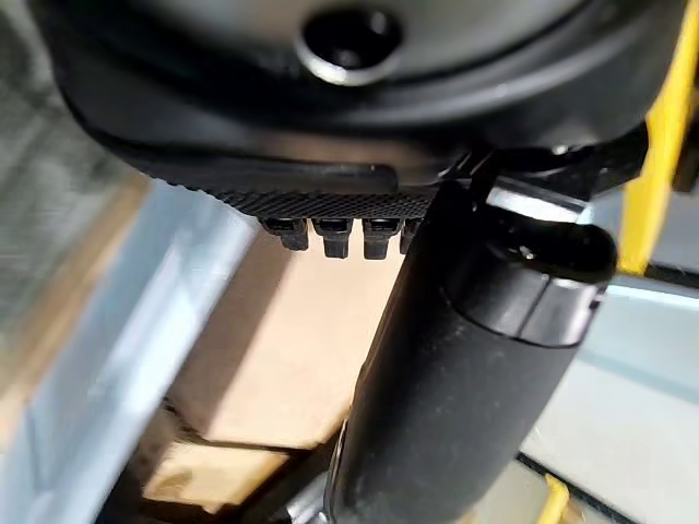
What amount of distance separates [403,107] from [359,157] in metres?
0.012

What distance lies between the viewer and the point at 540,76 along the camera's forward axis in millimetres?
48

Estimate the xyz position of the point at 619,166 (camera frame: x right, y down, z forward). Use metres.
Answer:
(0.048, -0.020, 0.062)

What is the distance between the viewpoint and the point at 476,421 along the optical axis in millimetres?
83

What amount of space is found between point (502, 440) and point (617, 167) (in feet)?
0.221

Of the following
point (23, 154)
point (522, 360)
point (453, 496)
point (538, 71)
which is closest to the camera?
point (538, 71)

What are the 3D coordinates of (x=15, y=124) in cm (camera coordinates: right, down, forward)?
(-47.1, -20.3, 43.7)

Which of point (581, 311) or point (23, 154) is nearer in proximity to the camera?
point (581, 311)

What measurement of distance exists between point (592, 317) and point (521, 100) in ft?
0.157

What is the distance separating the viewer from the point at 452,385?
7.9 cm

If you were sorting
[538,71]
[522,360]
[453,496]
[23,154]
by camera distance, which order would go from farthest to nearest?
[23,154] → [453,496] → [522,360] → [538,71]

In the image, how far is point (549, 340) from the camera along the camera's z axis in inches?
2.72

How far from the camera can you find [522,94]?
0.162ft

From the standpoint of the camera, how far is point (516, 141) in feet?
0.180

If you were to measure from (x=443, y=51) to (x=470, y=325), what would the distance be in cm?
5.0

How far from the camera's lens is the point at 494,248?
0.062 metres

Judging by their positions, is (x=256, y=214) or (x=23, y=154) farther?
(x=23, y=154)

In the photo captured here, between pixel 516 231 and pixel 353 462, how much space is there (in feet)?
0.262

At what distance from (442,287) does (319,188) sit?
33 mm

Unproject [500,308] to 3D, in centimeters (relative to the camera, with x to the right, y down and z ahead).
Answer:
(2.7, 0.7, 6.6)

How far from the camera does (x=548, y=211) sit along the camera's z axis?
0.067 m

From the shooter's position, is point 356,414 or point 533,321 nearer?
point 533,321

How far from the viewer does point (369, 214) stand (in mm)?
99
